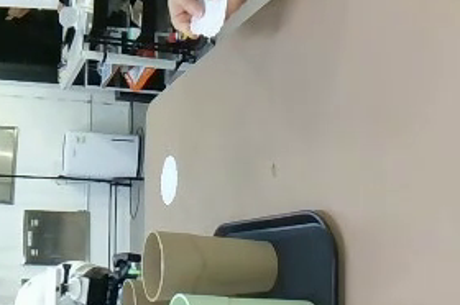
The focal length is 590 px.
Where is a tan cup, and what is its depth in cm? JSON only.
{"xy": [179, 263], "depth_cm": 68.1}
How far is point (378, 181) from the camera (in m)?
0.552
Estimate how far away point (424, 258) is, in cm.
48.5
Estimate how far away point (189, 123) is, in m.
1.061
